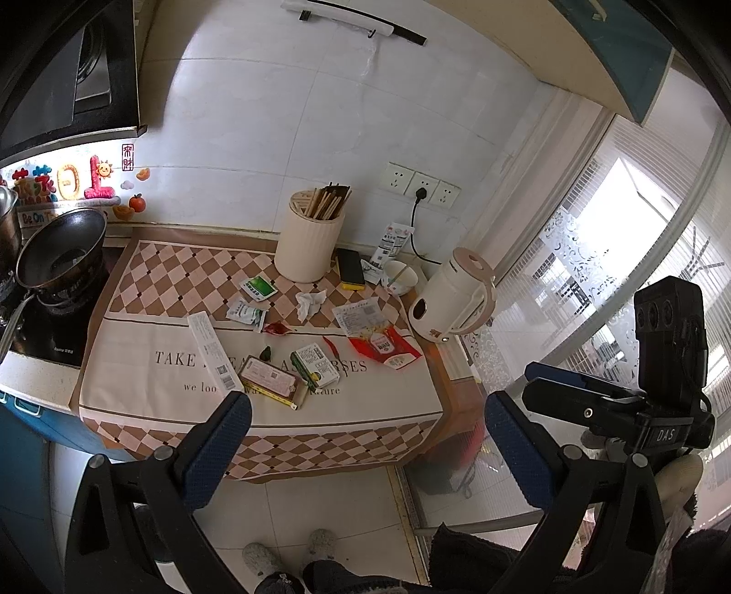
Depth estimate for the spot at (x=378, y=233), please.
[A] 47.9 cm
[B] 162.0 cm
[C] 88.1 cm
[C]

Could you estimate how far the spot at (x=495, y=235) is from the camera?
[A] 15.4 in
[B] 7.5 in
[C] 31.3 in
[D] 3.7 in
[C]

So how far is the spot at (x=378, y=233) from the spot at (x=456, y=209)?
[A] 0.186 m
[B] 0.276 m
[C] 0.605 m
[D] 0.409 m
[B]

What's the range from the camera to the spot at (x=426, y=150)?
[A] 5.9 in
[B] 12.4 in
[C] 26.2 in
[C]

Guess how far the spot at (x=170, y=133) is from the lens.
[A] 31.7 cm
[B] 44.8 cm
[B]

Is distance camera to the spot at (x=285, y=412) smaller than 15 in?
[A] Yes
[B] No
[B]

